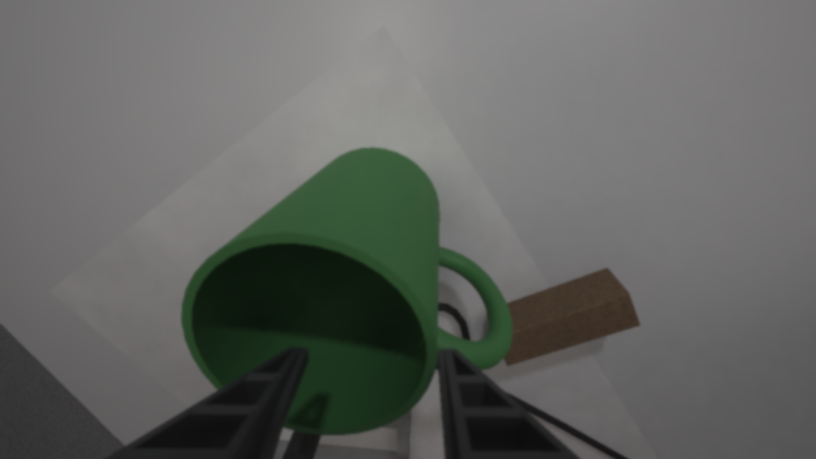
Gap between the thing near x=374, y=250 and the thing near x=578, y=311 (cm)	4.1
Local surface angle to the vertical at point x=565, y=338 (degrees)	90
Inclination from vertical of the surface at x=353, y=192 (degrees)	0
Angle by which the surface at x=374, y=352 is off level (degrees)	90
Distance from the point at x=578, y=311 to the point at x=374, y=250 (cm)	14.4
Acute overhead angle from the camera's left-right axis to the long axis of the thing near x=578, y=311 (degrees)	28
